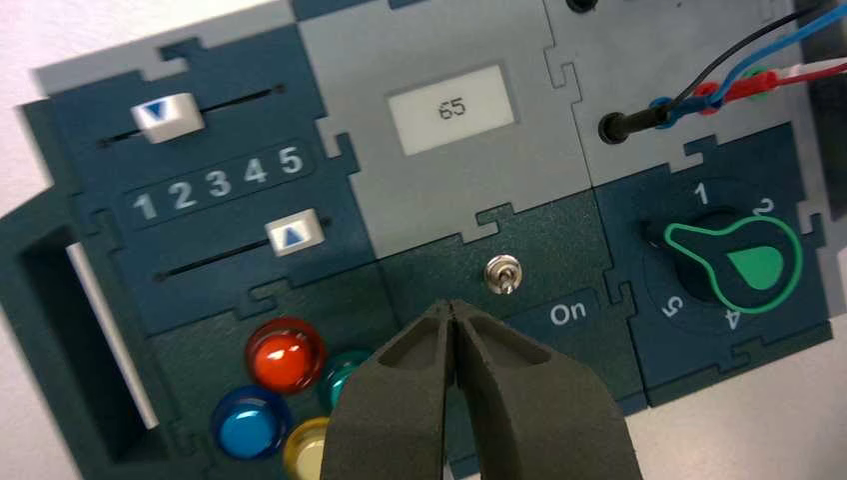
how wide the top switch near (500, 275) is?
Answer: 1.7 cm
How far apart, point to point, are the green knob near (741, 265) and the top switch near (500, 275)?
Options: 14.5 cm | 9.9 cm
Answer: 9.9 cm
